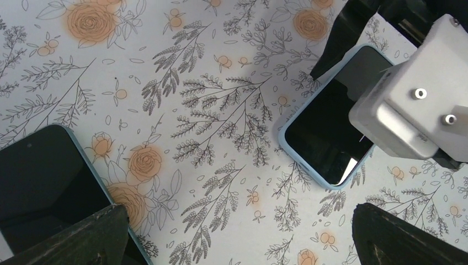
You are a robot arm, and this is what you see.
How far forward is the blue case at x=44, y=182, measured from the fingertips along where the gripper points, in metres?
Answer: 0.072 metres in the pointing direction.
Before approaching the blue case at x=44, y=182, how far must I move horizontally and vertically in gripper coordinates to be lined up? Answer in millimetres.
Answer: Shift 146 millimetres to the left and 39 millimetres down.
